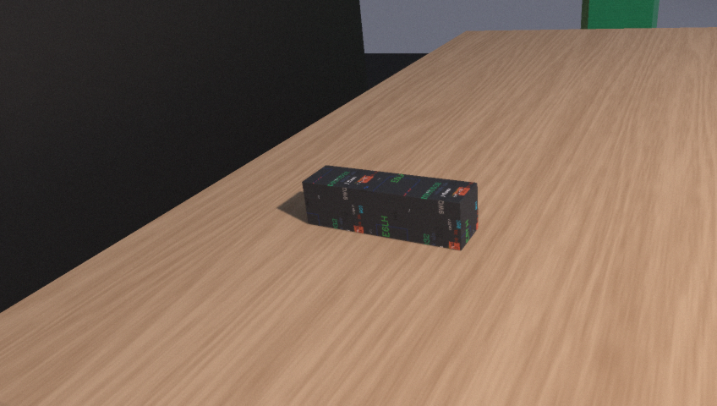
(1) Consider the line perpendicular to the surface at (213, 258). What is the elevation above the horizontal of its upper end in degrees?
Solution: 90 degrees
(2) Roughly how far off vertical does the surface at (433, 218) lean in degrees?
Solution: 0 degrees
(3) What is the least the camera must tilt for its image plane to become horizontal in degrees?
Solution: 65 degrees
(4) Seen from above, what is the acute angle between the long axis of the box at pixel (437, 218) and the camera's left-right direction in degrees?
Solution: 29 degrees
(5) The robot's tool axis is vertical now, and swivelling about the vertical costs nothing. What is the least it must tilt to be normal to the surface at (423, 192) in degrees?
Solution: 0 degrees
